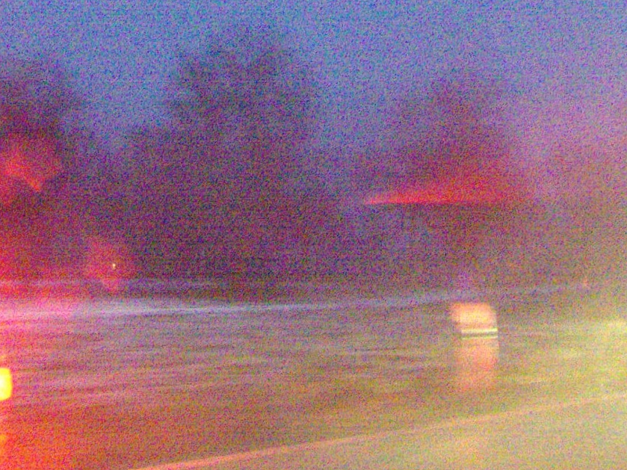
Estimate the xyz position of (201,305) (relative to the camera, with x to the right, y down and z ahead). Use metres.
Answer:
(-2.88, 1.74, 18.52)

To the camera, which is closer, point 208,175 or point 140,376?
point 140,376

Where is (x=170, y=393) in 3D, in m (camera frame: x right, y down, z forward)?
(-1.57, 1.65, 7.82)

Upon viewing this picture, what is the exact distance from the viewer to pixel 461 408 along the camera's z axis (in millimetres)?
7657

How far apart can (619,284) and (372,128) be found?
15.0m

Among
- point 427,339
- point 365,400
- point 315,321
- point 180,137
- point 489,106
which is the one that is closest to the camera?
point 365,400

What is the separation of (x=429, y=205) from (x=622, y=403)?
1297 inches

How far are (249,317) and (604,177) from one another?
17.2 m

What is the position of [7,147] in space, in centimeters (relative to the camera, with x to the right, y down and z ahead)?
(-97, -27, 223)

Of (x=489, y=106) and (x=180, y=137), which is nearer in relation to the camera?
(x=180, y=137)

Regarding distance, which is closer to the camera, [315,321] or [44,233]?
[44,233]

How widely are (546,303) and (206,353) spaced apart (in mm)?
13049

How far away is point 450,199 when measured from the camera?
117ft

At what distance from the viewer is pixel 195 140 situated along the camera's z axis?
24122 millimetres

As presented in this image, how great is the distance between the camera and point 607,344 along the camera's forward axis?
12375 mm

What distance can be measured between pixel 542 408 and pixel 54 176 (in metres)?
6.86

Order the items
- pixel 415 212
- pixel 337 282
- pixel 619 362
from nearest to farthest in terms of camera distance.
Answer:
pixel 619 362 < pixel 337 282 < pixel 415 212

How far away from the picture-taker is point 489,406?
781 cm

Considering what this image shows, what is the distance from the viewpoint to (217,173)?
2453cm

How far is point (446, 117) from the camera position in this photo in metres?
34.9

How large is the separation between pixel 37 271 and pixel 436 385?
23.2 feet

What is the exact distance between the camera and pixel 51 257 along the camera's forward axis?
223 cm

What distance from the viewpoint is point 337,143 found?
1141 inches
